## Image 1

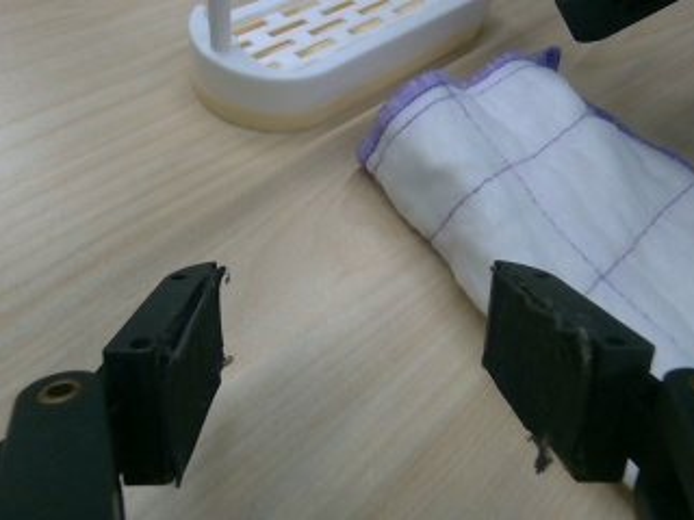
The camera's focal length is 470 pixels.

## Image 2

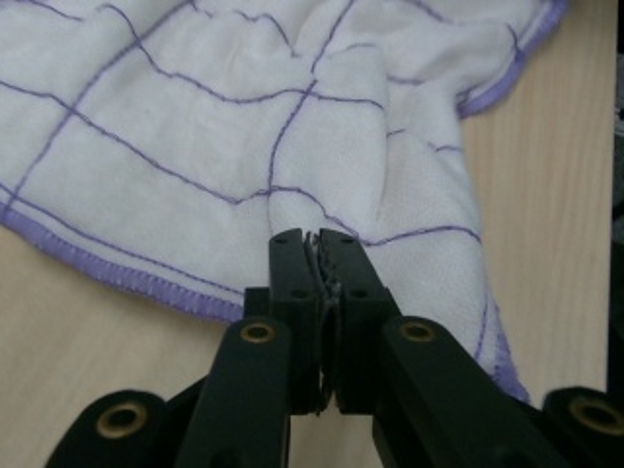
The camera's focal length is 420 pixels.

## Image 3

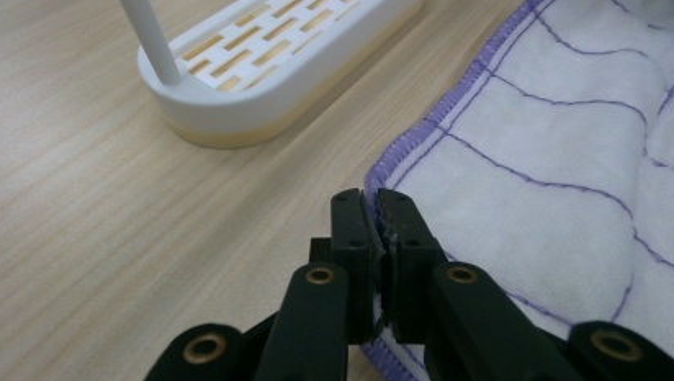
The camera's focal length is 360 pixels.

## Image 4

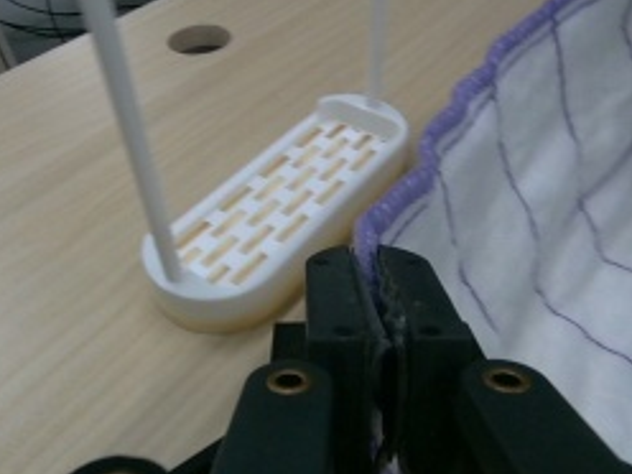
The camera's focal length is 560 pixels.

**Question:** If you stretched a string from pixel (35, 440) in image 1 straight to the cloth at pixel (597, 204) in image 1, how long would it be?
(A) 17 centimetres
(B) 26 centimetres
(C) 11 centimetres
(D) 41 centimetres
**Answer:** A

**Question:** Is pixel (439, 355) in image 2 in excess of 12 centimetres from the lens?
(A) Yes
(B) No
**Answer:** B

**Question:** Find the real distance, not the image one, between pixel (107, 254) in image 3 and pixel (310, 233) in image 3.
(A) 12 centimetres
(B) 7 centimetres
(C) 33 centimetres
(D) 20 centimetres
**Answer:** B

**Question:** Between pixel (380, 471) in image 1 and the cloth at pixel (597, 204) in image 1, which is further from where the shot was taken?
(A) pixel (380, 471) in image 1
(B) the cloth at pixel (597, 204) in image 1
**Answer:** B

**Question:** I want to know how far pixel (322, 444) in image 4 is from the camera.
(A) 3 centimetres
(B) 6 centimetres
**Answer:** B

